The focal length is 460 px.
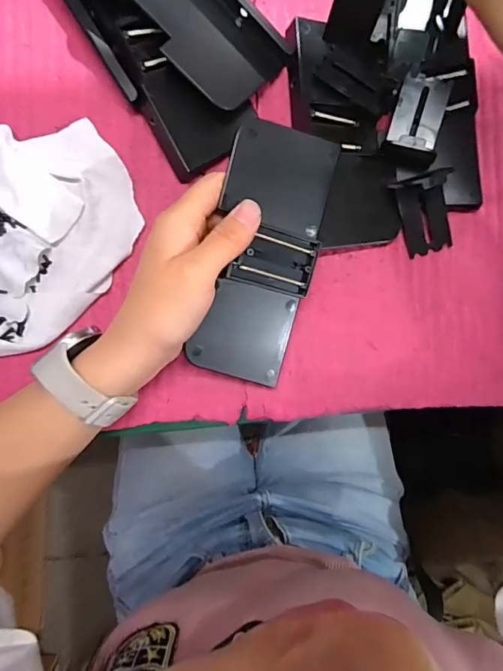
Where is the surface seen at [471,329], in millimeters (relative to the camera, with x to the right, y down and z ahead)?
(168, -5, 350)

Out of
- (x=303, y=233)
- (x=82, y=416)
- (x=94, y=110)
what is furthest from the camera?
(x=94, y=110)

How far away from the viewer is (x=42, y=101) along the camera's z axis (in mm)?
328

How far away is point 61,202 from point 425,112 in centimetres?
26.4

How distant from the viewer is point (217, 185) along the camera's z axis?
277 mm

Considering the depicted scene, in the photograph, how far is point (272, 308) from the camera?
30.8cm

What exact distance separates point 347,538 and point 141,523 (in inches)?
9.02

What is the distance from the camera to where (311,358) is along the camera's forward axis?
0.334 metres

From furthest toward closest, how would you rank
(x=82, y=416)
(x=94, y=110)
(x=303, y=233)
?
1. (x=94, y=110)
2. (x=303, y=233)
3. (x=82, y=416)

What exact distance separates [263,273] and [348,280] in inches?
3.14

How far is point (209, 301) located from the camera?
10.32 inches

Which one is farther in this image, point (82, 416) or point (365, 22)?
point (365, 22)

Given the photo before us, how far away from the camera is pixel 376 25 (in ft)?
1.047

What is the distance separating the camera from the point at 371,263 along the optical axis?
343 millimetres

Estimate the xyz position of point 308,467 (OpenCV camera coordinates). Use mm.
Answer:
(69, 159, 552)

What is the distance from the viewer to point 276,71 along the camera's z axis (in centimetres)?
33.7

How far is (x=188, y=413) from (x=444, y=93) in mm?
291

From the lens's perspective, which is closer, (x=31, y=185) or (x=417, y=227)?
(x=31, y=185)

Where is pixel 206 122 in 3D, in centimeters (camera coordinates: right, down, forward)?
(-3.2, -15.2, 32.7)

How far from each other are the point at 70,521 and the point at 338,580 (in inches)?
36.16

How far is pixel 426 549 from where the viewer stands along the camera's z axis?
0.951m

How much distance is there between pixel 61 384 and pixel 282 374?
150mm
